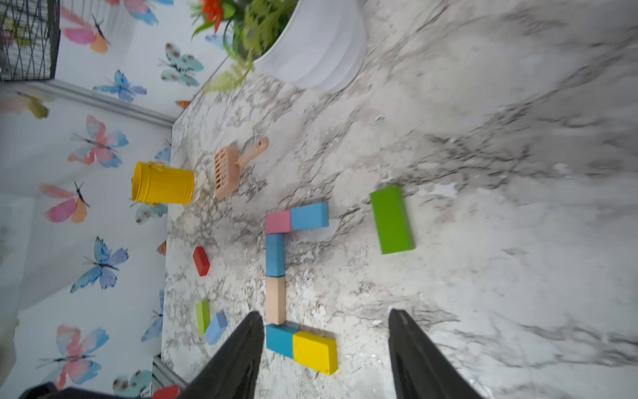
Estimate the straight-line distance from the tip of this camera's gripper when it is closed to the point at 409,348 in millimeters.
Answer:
35

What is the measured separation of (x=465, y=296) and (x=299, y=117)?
11.48 inches

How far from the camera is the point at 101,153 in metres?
0.685

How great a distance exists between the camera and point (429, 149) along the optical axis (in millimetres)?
216

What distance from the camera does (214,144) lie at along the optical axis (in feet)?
1.775

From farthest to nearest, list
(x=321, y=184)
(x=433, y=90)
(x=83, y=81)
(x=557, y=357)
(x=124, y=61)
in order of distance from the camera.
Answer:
(x=83, y=81), (x=124, y=61), (x=321, y=184), (x=433, y=90), (x=557, y=357)

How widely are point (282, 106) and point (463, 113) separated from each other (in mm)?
269

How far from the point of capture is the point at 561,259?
153 millimetres

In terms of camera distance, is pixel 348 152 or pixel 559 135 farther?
pixel 348 152

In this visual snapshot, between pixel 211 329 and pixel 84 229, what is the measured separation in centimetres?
52.1

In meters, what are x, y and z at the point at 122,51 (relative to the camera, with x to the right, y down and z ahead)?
(-0.491, -0.340, 0.552)

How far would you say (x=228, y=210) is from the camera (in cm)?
46.5

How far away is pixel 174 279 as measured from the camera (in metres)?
0.643

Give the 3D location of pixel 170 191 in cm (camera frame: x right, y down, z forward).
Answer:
(-38.1, -1.5, 56.7)

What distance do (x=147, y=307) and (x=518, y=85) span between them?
967 millimetres

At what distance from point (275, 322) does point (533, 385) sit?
0.269m

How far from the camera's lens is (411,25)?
23.8 centimetres

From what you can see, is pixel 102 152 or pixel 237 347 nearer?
pixel 237 347

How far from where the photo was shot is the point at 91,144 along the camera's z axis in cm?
67.4

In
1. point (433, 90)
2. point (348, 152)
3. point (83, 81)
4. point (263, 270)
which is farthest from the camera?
point (83, 81)

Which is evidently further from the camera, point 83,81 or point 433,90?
point 83,81

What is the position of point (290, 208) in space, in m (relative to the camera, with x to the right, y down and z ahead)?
(-0.045, 0.015, 0.339)

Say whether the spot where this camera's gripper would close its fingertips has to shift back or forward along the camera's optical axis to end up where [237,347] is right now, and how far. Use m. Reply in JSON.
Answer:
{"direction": "back", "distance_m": 0.021}

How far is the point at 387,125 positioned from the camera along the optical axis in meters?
0.246

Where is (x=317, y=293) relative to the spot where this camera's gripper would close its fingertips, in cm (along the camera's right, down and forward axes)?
(-0.4, 6.4, 19.4)

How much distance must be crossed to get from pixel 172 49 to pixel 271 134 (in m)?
0.411

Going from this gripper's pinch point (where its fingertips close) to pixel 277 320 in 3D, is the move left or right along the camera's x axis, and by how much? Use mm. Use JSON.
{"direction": "left", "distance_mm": 60}
